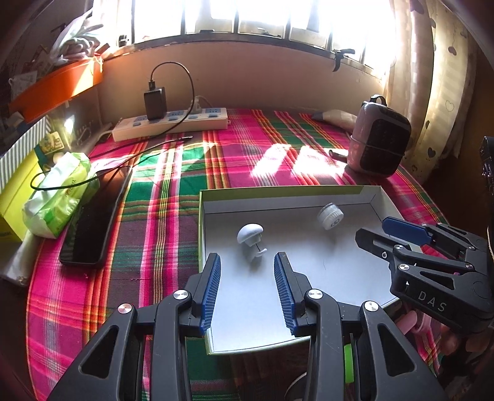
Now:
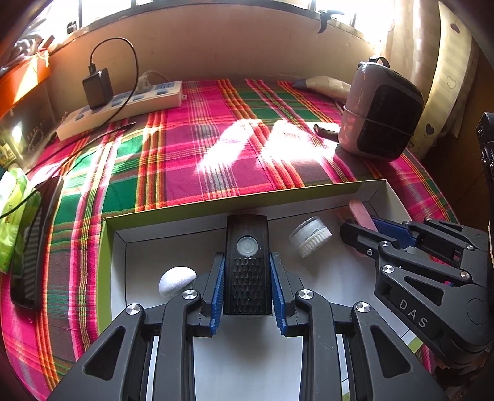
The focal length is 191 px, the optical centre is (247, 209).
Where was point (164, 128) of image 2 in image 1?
[219, 144]
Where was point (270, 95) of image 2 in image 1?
[295, 125]
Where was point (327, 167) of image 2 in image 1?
[338, 179]
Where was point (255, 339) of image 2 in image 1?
hidden
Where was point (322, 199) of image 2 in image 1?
[335, 195]
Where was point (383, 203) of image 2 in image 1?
[378, 202]
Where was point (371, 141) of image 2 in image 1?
[371, 161]
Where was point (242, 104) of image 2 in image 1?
[274, 131]
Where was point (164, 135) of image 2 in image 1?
[221, 149]
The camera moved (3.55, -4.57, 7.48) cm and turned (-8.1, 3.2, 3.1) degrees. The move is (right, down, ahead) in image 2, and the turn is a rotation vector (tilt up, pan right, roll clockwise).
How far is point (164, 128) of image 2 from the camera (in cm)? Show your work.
Match in image 1: (219, 144)
Lens distortion: too large to triangulate
Depth by eye ≈ 21.4 cm
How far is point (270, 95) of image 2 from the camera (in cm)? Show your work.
Match in image 1: (295, 125)
Lens distortion: too large to triangulate
Depth by eye ≈ 31.2 cm
